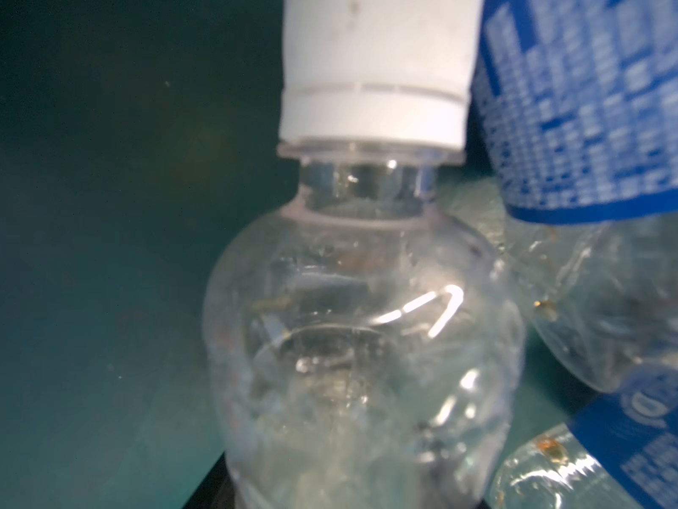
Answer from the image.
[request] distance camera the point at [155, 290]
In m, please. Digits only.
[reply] 0.10
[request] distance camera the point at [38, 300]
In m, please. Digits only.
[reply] 0.10
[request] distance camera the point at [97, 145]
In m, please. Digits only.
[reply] 0.09
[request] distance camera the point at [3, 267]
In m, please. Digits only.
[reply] 0.10
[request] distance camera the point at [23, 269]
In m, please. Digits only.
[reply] 0.10
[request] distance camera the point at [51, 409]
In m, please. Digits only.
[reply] 0.12
